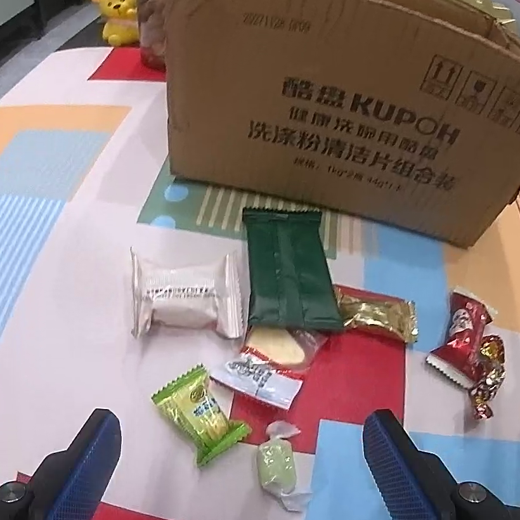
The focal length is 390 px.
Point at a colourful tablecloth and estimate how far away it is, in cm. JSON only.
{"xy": [6, 236], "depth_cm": 24.1}
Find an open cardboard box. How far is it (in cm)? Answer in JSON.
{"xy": [349, 110], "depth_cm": 19.0}
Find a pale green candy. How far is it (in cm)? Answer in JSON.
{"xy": [277, 466], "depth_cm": 17.8}
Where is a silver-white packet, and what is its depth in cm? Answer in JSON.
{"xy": [184, 295], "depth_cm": 19.9}
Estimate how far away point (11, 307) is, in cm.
21.6
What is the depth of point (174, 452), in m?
0.187
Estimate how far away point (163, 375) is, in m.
0.205
